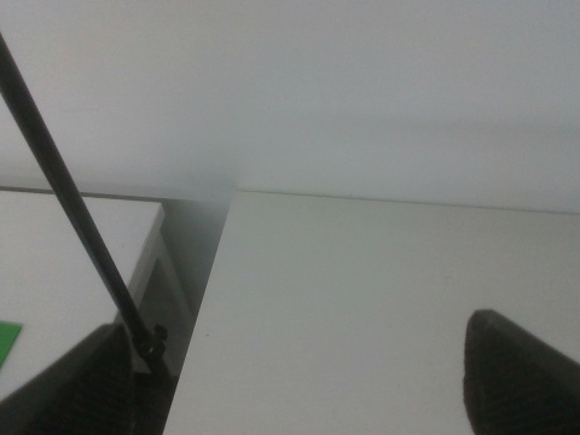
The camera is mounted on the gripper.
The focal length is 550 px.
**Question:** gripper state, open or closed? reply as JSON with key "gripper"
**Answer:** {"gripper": "open"}

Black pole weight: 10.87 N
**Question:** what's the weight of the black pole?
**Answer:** The black pole weighs 10.87 N.

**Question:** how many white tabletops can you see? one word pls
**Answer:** Two

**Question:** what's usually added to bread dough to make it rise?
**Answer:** yeast

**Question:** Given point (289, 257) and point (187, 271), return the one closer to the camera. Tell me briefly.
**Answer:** Going with point (289, 257).

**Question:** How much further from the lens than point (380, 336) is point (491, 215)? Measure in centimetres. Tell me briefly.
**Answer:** Roughly 9.9 cm.

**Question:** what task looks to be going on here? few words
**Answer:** unclear, no obvious task

